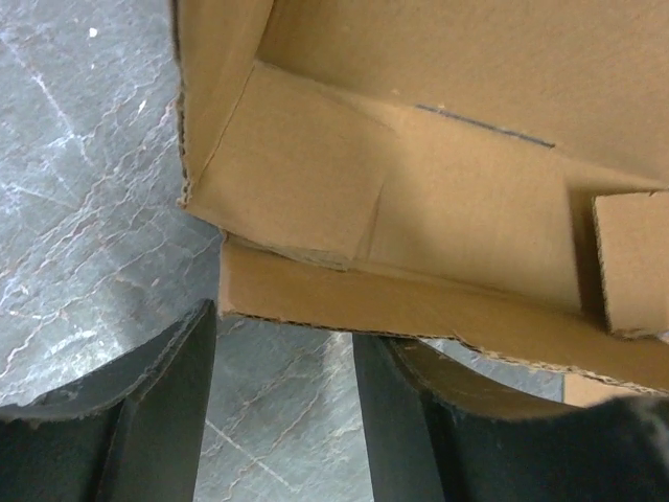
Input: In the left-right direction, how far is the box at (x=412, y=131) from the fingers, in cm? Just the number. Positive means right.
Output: 4.3
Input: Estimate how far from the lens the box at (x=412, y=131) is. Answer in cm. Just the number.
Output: 14.9
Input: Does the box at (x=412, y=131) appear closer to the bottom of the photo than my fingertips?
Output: no
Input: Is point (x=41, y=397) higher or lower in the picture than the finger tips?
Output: lower
